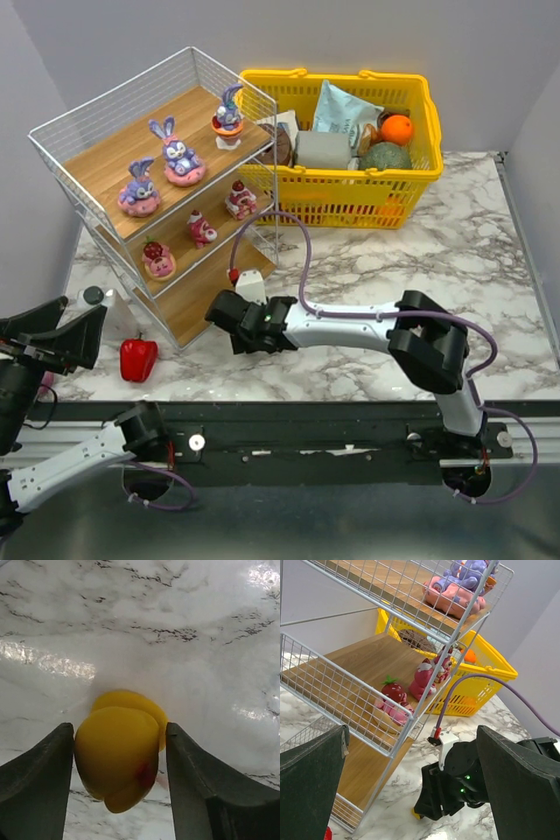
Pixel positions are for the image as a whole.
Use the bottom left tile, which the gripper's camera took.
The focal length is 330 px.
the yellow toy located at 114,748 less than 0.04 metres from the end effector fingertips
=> Yes.
